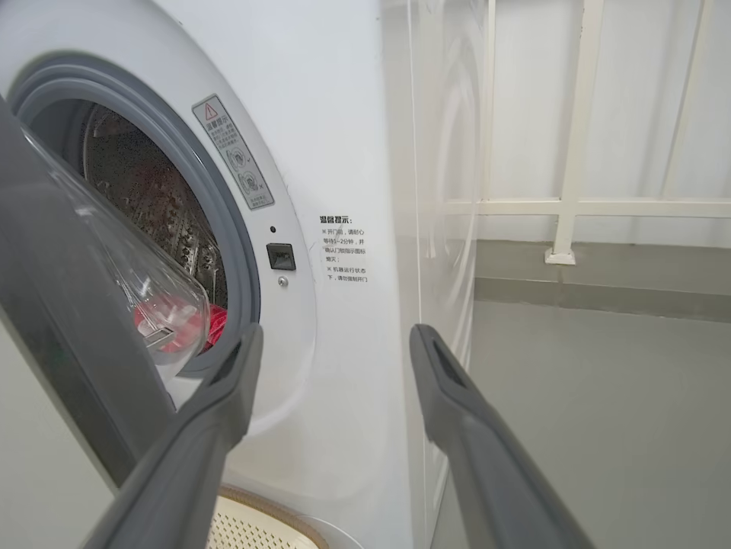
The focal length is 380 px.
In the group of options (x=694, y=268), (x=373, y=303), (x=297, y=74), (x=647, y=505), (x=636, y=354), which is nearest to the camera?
(x=297, y=74)

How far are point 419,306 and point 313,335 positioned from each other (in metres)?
0.093

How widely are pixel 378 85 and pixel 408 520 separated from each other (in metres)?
0.366

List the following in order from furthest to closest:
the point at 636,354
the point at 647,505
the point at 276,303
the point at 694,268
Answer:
the point at 694,268, the point at 636,354, the point at 647,505, the point at 276,303

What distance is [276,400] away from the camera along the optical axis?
1.158 ft

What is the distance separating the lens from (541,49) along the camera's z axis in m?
0.834

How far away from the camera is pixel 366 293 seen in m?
0.245

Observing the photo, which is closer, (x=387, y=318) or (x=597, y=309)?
(x=387, y=318)

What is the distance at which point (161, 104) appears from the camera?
0.247 meters

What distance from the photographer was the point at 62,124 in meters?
0.330

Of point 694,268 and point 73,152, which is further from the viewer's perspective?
point 694,268

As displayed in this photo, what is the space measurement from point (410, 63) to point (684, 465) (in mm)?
704

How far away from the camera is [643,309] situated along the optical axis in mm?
902

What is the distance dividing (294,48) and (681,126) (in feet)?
3.201

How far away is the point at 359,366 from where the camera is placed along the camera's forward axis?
0.278 meters

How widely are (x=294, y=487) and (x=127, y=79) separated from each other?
41.6 centimetres

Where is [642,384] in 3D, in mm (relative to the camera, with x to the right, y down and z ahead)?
(499, 199, 717)

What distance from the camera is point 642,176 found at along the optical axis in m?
0.919

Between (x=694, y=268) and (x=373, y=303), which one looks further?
(x=694, y=268)

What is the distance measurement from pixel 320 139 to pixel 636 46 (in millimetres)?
937

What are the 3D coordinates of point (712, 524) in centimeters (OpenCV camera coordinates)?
(44.6, 32.2, 49.8)

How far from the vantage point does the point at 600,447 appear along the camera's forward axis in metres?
0.611

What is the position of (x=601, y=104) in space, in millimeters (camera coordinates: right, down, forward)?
(526, -380, 876)
